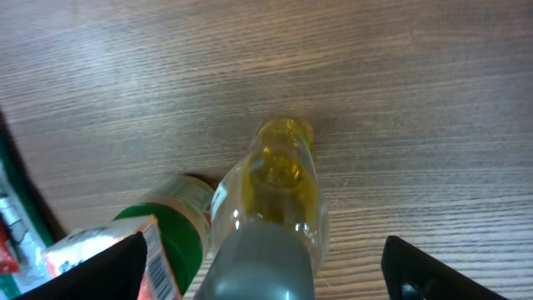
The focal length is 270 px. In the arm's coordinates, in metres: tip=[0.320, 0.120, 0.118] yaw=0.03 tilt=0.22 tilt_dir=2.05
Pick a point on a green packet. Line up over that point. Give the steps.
Green packet: at (28, 227)
Going straight down, the gripper lands at: (279, 155)
Error right in the image ~ -0.233 m
Error up in the image ~ -0.076 m
Image right, in the arm's axes = (cos(yaw), sin(yaw)) = (cos(0.03), sin(0.03)) = (1.000, 0.030)
Image up, in the arm's axes = (-sin(yaw), cos(yaw)) = (-0.030, 1.000)
Move = error right * image right + error up * image up = -0.233 * (1.000, 0.030) + (-0.076) * (-0.030, 1.000) = (-0.231, -0.083) m
New position = tip + move = (0.320, 0.120) + (-0.231, -0.083) = (0.089, 0.037) m
Distance to move = sqrt((-0.231)**2 + (-0.083)**2) = 0.245 m
Already lined up (within 0.02 m)? 0.245 >= 0.02, so no
